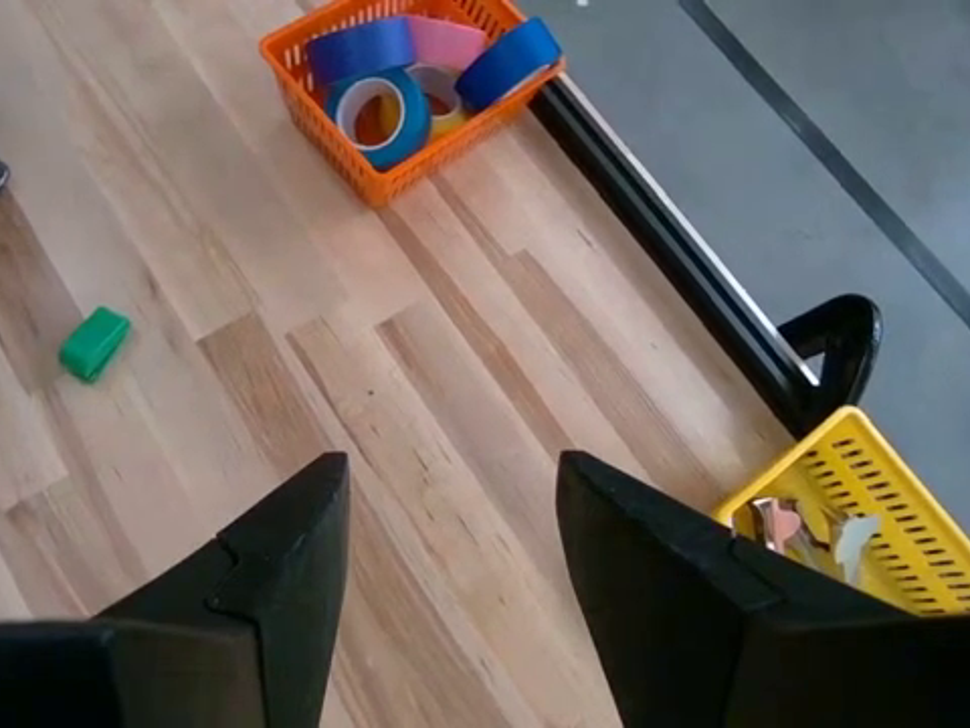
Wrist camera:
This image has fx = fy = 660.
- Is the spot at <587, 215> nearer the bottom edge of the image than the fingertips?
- No.
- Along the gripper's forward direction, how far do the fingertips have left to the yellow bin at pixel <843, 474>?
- 22.9 centimetres.
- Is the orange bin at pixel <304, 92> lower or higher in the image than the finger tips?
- Higher.
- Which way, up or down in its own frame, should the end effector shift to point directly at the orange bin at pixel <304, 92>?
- Up.
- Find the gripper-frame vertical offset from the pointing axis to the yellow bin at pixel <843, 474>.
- Down 13.2 centimetres.
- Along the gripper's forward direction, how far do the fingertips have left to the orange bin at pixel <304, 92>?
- 29.3 centimetres.
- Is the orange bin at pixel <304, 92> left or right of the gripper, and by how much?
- Left 6.4 centimetres.
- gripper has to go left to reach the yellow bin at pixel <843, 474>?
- No.
